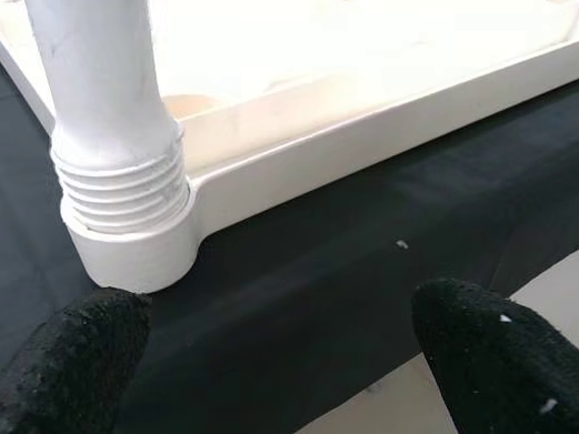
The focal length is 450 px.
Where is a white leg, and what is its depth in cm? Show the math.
Pixel: (116, 139)
Edge pixels: (51, 149), (178, 127)
Size in the image = sqrt((178 - 51)**2 + (149 - 127)**2) = 129 px
Real size ~ 4.1 cm
Distance = focal length * real size / size in the image = 450 * 4.1 / 129 = 14.3 cm
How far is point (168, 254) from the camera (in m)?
0.17
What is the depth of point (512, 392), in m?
0.07
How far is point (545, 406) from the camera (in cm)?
6.0
